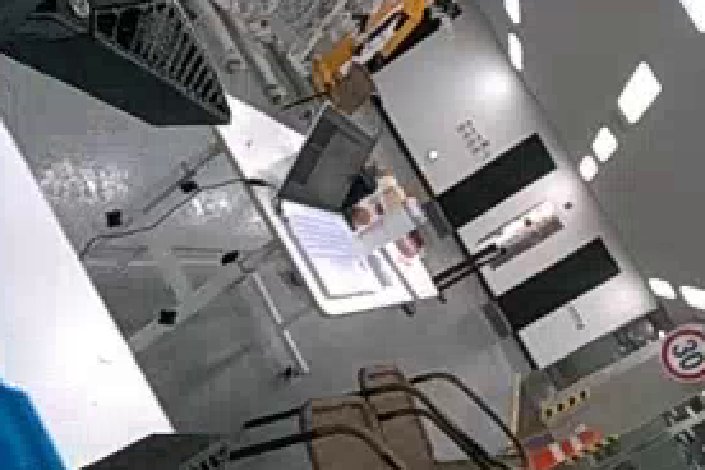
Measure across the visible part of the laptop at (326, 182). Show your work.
Actual span: about 39.6 cm
Endpoints: (324, 108), (331, 297)
Apparent span = sqrt((331 - 324)^2 + (297 - 108)^2) = 189 px
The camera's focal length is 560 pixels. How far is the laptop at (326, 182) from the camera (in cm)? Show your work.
Distance = focal length * actual span / apparent span = 560 * 39.6 / 189 = 117.3 cm
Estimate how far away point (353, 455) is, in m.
1.498
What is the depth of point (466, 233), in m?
9.289
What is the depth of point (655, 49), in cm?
434.6
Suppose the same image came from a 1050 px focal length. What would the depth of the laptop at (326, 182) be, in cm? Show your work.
Distance = focal length * actual span / apparent span = 1050 * 39.6 / 189 = 220.0 cm
